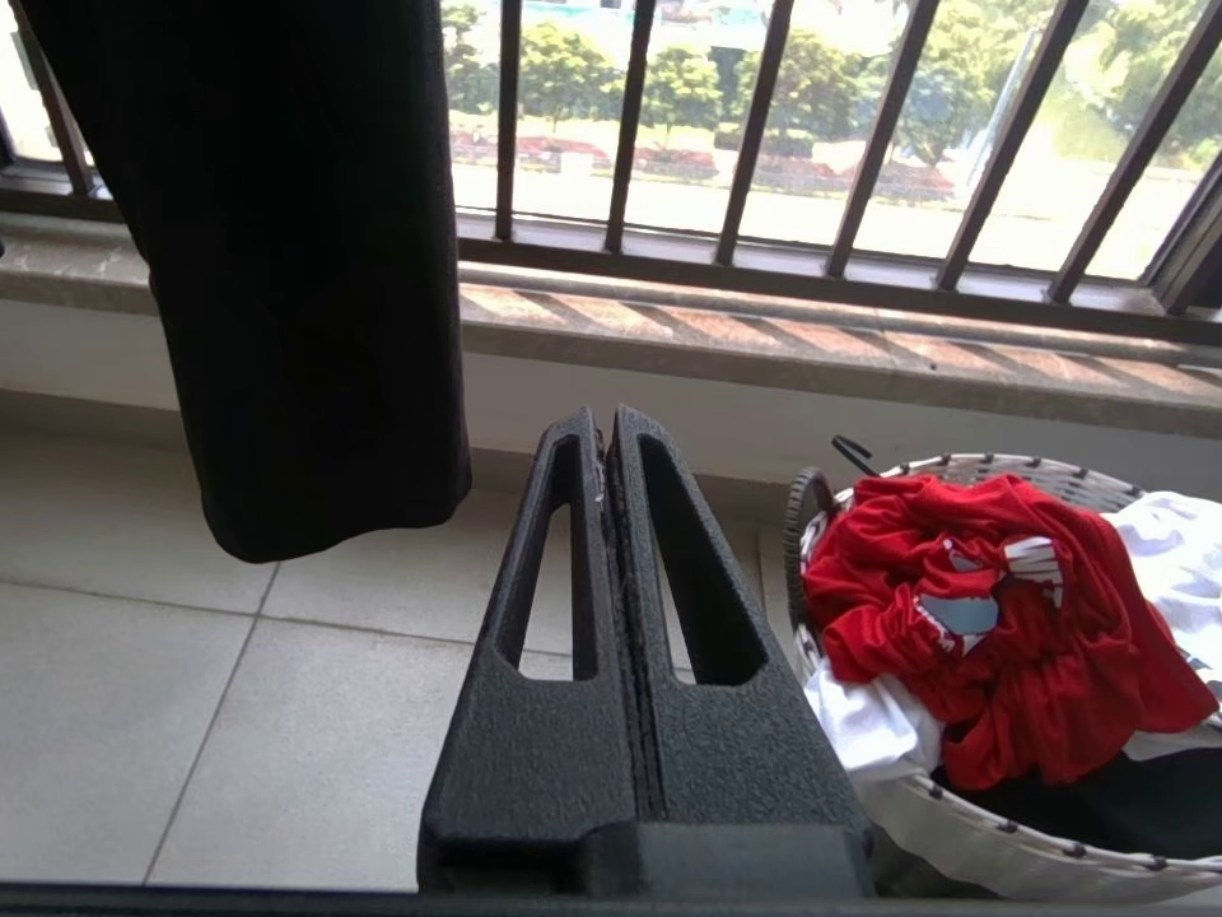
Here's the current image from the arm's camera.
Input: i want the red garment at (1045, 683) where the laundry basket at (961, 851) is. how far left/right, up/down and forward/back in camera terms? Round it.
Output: 4 cm to the left, 12 cm down, 3 cm forward
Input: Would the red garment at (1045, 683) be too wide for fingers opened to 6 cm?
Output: yep
